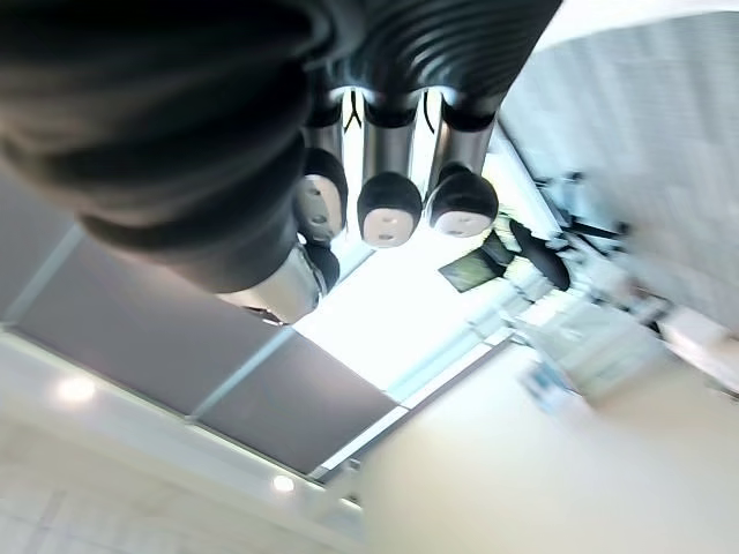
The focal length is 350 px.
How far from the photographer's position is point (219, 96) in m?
0.053

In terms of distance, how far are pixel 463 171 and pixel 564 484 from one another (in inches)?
110.07

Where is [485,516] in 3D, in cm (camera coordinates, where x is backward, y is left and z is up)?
(-239.4, -86.2, -155.5)

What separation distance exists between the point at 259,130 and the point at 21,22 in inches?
1.21

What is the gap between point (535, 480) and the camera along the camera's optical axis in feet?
7.676

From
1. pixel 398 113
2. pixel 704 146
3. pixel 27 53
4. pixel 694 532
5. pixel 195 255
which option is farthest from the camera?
pixel 694 532

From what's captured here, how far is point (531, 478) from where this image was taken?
7.751 ft

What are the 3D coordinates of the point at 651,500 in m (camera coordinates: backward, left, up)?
(-1.945, -1.654, -1.190)

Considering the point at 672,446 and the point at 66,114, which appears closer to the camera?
the point at 66,114

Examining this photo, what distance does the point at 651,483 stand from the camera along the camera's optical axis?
1.988 m

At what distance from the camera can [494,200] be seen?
0.112 m

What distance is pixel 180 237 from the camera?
0.066m

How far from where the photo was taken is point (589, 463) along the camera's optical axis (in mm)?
2226

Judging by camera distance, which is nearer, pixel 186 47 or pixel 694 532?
pixel 186 47

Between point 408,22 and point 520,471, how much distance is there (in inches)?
114.74

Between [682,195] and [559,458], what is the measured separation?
1742 millimetres

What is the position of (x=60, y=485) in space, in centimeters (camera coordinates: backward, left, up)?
(-203.0, 177.0, -115.2)

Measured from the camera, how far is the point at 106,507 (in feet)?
6.933

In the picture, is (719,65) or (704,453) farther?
(704,453)

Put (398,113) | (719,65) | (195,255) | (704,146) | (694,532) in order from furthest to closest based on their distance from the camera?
(694,532), (704,146), (719,65), (398,113), (195,255)

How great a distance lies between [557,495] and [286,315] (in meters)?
2.790

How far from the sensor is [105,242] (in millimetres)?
67

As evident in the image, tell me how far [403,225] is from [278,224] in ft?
0.159
